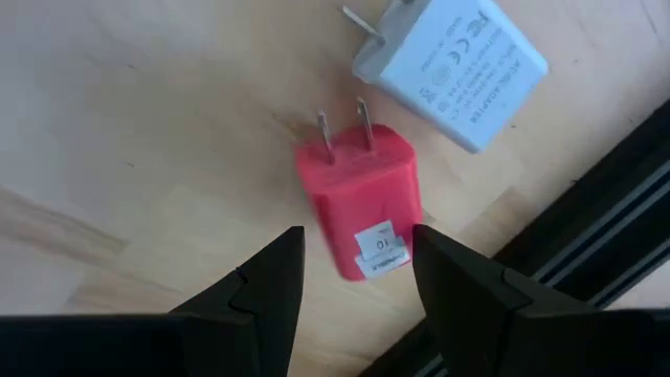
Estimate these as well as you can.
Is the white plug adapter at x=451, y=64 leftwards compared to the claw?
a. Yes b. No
b. No
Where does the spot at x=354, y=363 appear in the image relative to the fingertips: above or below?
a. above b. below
b. below
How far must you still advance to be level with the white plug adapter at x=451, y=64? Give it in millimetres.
6 millimetres.
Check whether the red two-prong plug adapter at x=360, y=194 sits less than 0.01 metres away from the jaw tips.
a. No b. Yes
a. No
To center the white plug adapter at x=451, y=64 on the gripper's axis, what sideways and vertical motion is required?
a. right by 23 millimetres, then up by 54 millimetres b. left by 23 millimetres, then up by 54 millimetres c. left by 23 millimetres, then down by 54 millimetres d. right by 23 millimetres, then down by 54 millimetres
a. right by 23 millimetres, then up by 54 millimetres
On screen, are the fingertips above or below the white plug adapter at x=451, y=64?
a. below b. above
a. below
